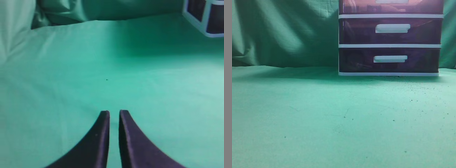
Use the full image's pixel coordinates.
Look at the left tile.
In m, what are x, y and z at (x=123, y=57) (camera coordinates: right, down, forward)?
(0.031, -0.058, 0.472)

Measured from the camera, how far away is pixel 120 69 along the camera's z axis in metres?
0.42

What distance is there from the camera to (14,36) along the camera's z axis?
0.56 metres

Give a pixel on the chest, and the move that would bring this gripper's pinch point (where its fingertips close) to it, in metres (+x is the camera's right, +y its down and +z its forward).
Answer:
(210, 18), offset (0.282, -0.206, 0.383)

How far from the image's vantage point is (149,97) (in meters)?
0.34

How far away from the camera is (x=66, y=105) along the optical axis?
0.34 meters

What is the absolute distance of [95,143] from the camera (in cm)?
7.8

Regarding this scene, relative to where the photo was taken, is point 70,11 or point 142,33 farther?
point 70,11

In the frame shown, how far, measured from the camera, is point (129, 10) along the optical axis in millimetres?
689

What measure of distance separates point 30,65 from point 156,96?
34.8 centimetres

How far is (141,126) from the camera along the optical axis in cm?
28.7

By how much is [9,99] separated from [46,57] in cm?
17.4

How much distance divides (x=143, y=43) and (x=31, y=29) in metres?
0.46

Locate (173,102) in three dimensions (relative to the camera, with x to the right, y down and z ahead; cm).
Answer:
(11.5, 4.5, 32.4)

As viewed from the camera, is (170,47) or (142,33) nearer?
(170,47)

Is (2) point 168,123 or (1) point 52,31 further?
(1) point 52,31

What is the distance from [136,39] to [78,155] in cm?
52.0

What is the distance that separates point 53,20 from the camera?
2.348ft
